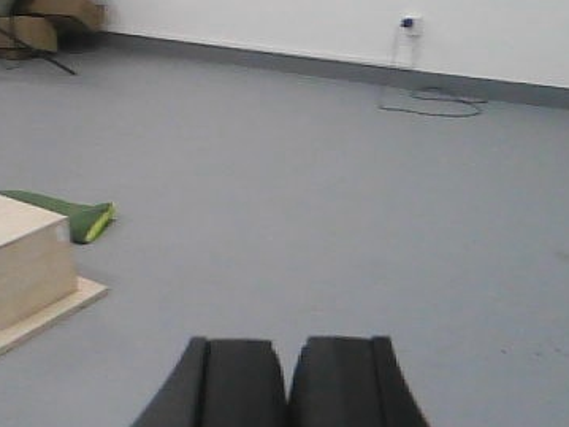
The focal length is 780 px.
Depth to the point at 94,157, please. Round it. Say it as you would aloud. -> Three hundred one centimetres.
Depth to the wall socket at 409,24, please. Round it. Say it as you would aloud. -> Three hundred forty-six centimetres.
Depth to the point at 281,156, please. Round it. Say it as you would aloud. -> Two hundred eighty-nine centimetres.
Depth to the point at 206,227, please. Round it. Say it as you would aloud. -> Two hundred thirty-six centimetres.
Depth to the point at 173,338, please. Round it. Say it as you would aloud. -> One hundred eighty-one centimetres.
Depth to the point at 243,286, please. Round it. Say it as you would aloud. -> Two hundred three centimetres.
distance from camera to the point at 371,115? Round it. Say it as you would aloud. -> Three hundred twenty-seven centimetres.
